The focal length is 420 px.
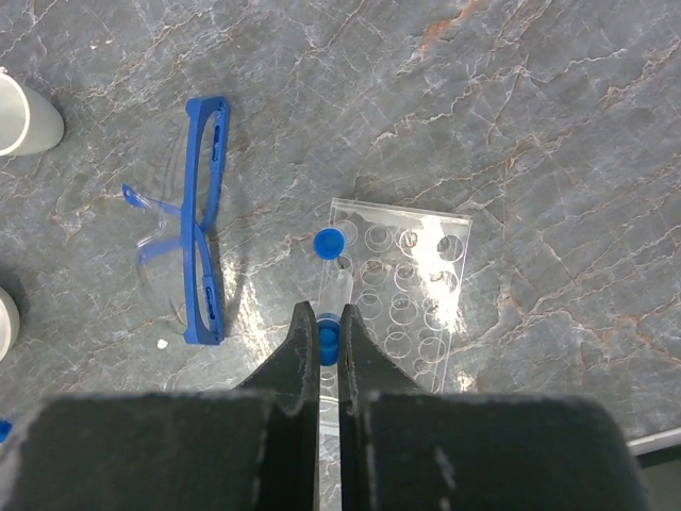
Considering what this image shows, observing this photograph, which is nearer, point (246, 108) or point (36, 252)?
point (246, 108)

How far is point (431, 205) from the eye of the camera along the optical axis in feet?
0.828

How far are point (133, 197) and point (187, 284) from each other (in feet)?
0.217

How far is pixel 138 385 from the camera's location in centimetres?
28.0

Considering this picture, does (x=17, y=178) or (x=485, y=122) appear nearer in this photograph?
(x=485, y=122)

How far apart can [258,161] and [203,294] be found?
9.2 cm

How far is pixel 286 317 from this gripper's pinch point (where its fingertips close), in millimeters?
123

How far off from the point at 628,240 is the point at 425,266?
0.121 meters

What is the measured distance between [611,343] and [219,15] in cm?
31.1

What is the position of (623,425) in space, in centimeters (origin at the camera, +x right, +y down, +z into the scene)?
(17.8, 10.5, 25.7)

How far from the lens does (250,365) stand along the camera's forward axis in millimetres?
272

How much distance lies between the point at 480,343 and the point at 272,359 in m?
0.195

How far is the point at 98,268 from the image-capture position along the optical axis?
0.897ft

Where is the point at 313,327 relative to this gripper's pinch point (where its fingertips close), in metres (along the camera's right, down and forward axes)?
(-0.005, -0.001, -0.031)

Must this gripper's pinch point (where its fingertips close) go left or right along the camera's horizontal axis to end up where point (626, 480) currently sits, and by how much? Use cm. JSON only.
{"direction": "right", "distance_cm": 2.4}

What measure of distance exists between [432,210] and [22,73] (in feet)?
0.899

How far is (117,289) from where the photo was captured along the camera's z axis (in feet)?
0.898

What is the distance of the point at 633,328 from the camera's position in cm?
25.0

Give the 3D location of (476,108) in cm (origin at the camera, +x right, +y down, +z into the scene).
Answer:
(8.1, -8.8, 24.4)

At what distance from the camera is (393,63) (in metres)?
0.246

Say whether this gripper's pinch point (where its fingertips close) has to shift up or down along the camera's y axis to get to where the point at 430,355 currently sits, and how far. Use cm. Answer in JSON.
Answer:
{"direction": "down", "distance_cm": 4.1}

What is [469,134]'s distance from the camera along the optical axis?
24.6 cm

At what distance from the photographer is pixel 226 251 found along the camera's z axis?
10.45 inches

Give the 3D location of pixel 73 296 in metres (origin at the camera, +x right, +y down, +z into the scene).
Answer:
(-0.177, 0.027, 0.277)
